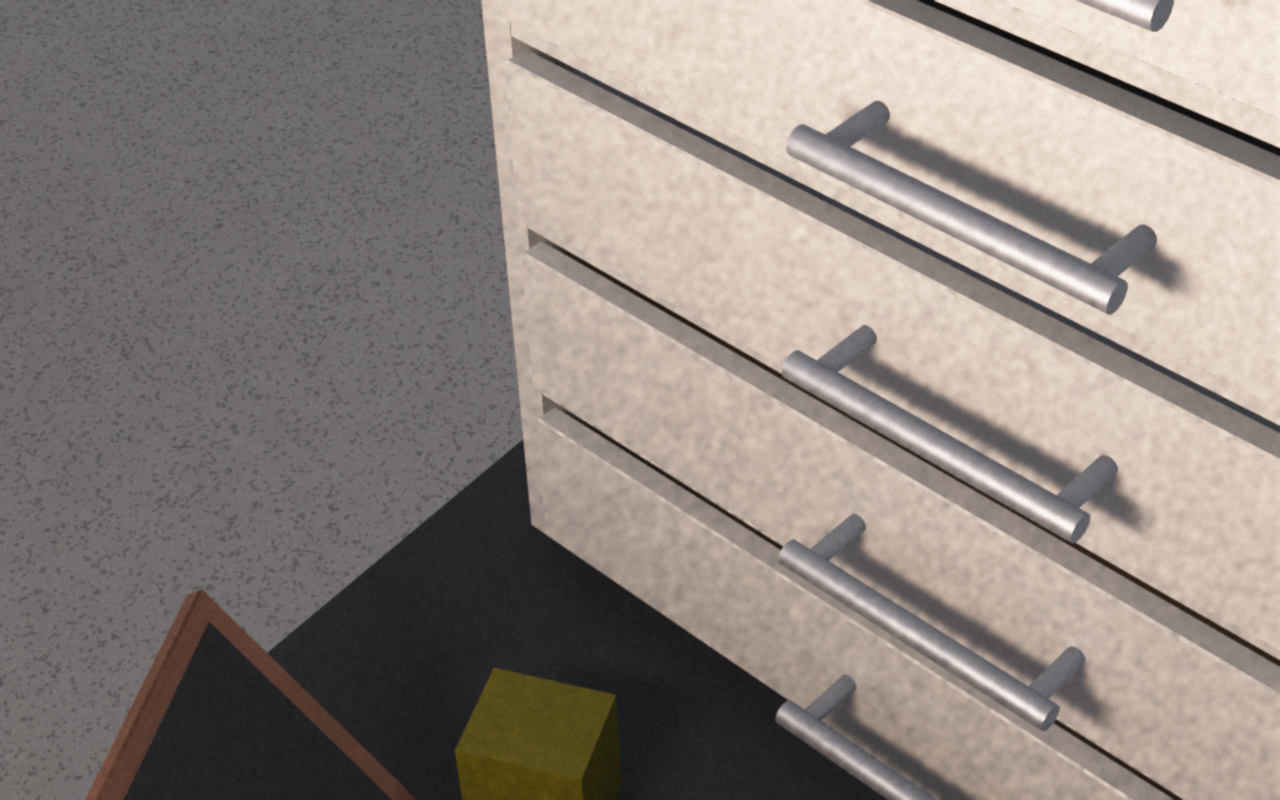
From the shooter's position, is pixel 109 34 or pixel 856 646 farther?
pixel 109 34

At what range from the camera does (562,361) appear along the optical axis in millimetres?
889

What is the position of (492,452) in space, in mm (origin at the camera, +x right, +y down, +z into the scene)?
(-166, 59, 2326)

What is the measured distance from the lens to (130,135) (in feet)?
9.25

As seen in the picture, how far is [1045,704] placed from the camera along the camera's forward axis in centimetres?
71.9

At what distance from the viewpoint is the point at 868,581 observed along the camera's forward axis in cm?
81.1

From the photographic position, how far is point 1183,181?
59.4 centimetres

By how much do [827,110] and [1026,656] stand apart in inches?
8.73

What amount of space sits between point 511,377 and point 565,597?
145.5 cm

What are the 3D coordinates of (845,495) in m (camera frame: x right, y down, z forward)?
(0.079, 0.037, 0.792)

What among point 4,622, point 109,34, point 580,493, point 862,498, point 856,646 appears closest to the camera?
point 862,498

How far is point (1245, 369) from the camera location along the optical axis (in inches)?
24.20

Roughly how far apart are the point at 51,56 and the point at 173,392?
799 millimetres

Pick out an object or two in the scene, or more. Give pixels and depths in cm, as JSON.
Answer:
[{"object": "block", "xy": [539, 742], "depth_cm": 83.4}]

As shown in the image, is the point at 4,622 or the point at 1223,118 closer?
the point at 1223,118

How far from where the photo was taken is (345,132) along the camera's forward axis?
280.8cm

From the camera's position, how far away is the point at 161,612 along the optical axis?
216.0cm

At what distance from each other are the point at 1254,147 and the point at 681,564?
38.6 cm
